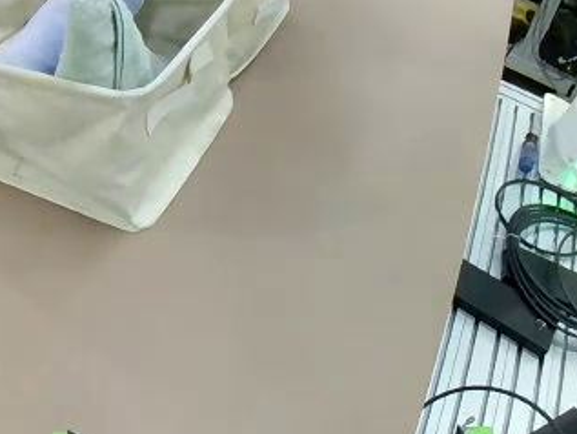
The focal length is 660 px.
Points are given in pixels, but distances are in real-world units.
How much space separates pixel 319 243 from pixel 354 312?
0.07 metres

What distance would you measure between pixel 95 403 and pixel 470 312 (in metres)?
0.47

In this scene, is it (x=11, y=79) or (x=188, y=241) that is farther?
(x=188, y=241)

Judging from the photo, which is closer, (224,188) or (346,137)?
(224,188)

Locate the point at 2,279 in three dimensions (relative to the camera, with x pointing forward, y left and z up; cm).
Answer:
(48.6, 22.6, -4.7)

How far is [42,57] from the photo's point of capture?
0.53 m

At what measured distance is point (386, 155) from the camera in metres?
0.68

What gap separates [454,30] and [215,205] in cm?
49.8

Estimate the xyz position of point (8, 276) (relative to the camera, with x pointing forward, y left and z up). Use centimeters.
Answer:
(49.0, 22.2, -4.5)

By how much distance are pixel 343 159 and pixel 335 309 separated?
0.594 ft

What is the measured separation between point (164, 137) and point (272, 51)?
26.8 cm

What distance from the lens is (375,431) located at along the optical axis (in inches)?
18.51

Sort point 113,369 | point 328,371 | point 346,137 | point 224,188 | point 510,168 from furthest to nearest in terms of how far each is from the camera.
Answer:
point 510,168, point 346,137, point 224,188, point 328,371, point 113,369

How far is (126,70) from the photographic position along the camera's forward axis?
458 mm

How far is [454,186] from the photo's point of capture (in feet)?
2.19

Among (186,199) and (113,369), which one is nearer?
(113,369)

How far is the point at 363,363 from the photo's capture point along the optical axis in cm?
50.8

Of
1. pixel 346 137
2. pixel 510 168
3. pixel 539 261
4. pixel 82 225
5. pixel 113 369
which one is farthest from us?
pixel 510 168

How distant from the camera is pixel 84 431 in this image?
16.60 inches

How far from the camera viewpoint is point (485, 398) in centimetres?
68.1

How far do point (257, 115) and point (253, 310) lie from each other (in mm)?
238

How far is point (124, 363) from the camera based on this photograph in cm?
46.3

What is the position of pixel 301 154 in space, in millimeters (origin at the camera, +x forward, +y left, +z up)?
(650, -13, 62)
